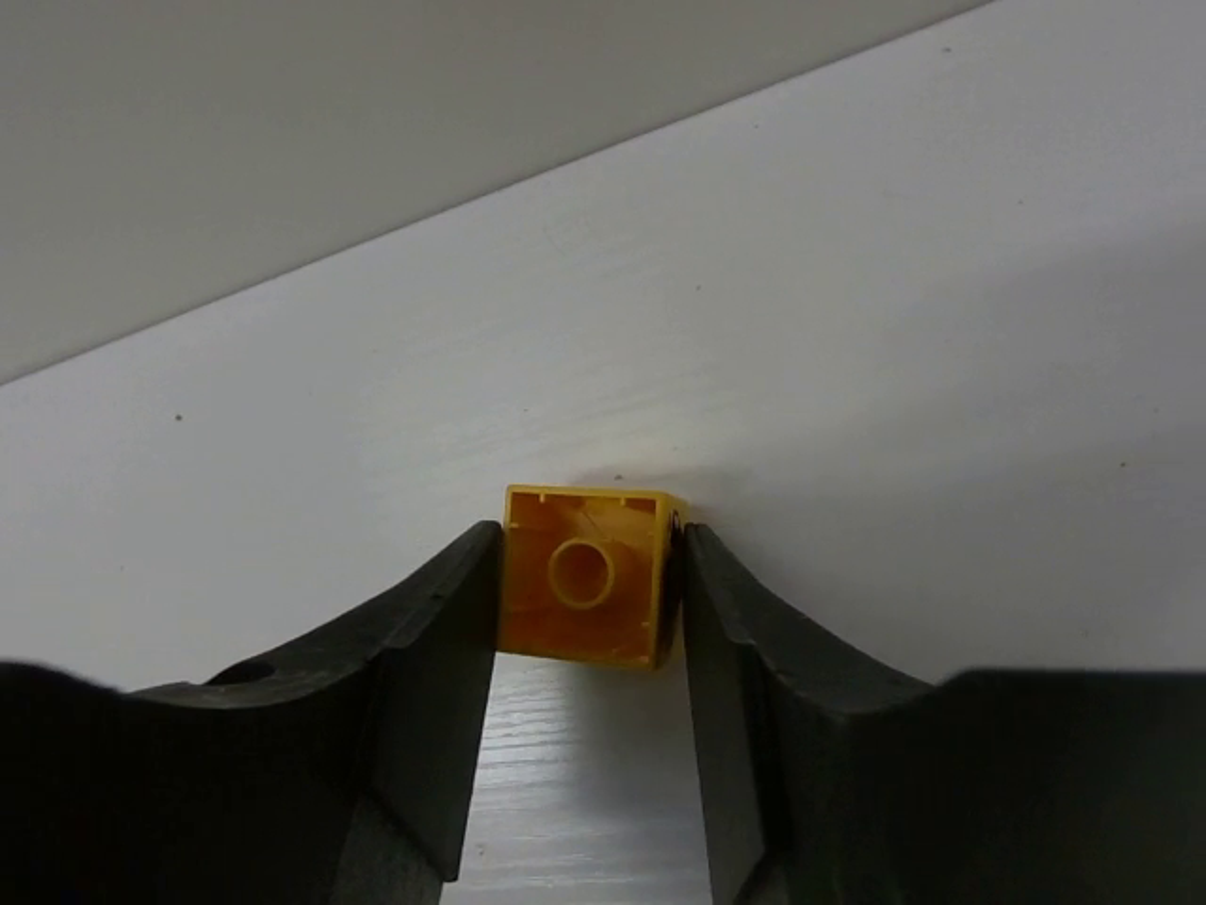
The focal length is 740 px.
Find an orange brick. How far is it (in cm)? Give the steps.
Position in the image: (585, 575)
Edges: (585, 662), (596, 489)
Size in pixels = sqrt((596 - 585)^2 + (662 - 489)^2) = 173 px
Actual size: about 3.0 cm
Distance from the camera = focal length * actual size / size in pixels = 740 * 3.0 / 173 = 12.8 cm
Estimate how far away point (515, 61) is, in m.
0.140
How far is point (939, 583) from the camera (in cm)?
13.3
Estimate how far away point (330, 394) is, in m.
0.179
